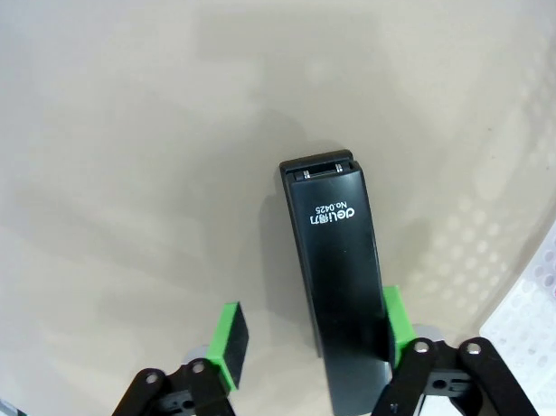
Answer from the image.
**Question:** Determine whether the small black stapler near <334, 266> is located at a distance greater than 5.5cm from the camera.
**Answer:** Yes

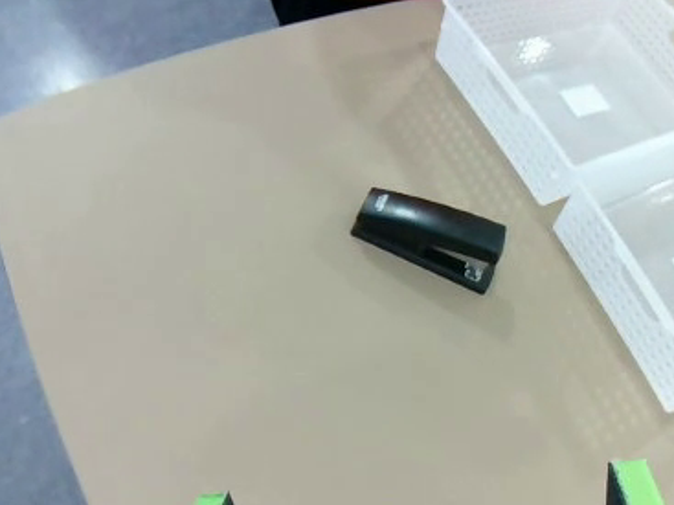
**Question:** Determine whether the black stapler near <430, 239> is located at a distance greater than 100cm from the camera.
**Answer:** No

